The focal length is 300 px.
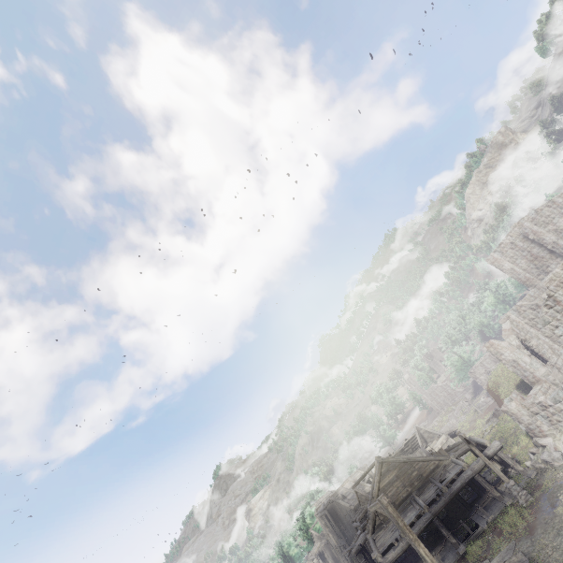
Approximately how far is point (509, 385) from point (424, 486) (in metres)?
15.8

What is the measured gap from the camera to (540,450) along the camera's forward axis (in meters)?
20.5

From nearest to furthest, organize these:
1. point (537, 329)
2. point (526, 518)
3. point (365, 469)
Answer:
point (526, 518)
point (537, 329)
point (365, 469)

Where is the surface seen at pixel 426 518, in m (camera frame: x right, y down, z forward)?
(9.90, 16.06, 19.90)

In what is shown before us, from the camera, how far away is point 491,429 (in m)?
32.4

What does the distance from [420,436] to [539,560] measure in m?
38.8

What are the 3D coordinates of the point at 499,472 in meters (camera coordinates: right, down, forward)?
(13.85, 12.10, 18.54)

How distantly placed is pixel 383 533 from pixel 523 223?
114 feet

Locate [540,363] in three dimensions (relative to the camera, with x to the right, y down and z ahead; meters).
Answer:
(22.06, 6.99, 24.99)

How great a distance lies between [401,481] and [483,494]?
5.55 m

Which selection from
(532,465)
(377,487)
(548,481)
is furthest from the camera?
(377,487)

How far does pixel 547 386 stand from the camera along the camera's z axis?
23.3 metres

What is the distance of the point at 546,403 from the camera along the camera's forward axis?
1996cm

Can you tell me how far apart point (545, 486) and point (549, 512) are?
273 cm

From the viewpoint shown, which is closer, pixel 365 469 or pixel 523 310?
pixel 523 310

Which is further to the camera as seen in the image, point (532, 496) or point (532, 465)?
point (532, 465)

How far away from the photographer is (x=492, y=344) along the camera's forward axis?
1019 inches

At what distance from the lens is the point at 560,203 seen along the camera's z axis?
31.1 m

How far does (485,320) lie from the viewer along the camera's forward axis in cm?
7173

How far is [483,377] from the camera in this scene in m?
48.3

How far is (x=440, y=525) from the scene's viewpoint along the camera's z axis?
19545mm

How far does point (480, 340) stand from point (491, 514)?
65684mm

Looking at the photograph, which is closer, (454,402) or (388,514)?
(388,514)
